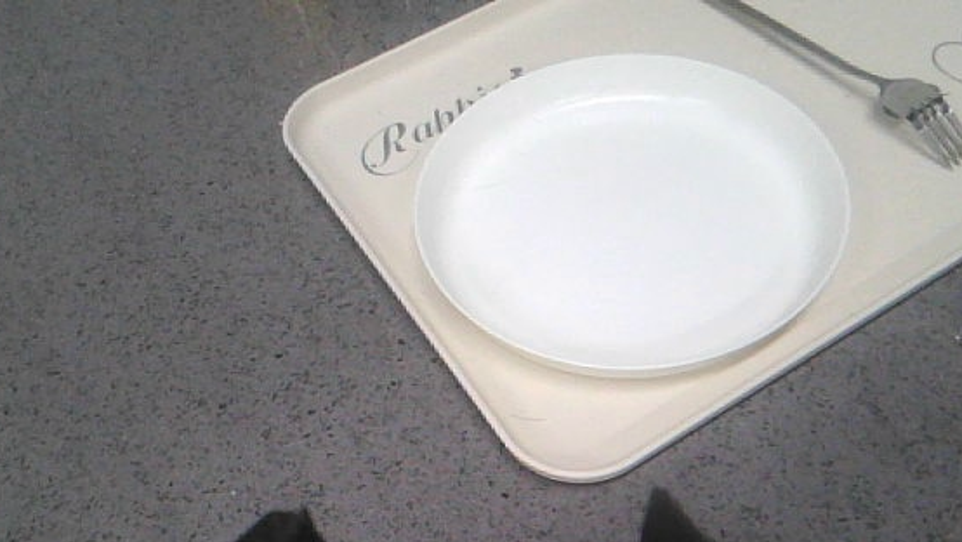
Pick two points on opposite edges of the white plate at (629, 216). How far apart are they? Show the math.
Real size: about 18.2 cm
Opposite edges: (415, 215), (848, 215)
Size in the image = 848 - 415 = 433 px
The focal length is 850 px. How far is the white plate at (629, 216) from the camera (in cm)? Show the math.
Distance = focal length * real size / size in the image = 850 * 18.2 / 433 = 35.7 cm
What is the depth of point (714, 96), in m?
0.411
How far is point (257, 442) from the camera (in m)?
0.344
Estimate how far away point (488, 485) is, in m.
0.322
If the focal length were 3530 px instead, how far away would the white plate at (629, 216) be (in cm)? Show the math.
Distance = focal length * real size / size in the image = 3530 * 18.2 / 433 = 148.4 cm
